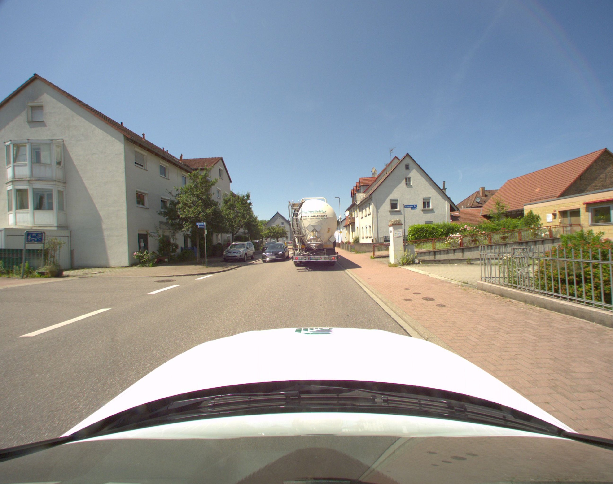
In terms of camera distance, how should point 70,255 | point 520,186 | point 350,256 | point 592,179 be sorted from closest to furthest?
point 70,255 → point 350,256 → point 592,179 → point 520,186

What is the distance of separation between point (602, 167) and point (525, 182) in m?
7.62

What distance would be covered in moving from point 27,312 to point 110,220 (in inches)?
446

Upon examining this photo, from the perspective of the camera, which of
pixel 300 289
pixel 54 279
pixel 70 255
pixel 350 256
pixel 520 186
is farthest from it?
pixel 520 186

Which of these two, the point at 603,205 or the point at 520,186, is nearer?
the point at 603,205

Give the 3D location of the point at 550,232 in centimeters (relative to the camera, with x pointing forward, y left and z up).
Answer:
(1622, -1698, 58)

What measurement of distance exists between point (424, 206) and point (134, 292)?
28707 mm

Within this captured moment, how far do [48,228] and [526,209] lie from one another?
35.8m

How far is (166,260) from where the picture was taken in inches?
648

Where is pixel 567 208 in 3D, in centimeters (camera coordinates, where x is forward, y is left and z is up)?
(1707, -1907, 238)

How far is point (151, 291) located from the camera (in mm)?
7634

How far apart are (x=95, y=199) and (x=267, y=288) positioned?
1476cm

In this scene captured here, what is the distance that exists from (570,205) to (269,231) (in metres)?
33.0

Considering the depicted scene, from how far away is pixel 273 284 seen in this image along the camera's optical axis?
27.2 ft

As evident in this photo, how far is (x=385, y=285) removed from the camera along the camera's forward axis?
742 centimetres

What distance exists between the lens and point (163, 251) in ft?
57.2

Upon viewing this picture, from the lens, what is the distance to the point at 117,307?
18.8ft

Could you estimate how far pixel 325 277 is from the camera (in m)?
9.64

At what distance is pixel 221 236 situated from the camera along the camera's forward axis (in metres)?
27.8

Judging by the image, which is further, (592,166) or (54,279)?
(592,166)

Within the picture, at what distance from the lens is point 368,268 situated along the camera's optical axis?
11.9 m

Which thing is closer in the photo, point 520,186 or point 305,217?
point 305,217

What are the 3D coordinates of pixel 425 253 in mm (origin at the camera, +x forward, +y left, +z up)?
(16678, -8362, -935)
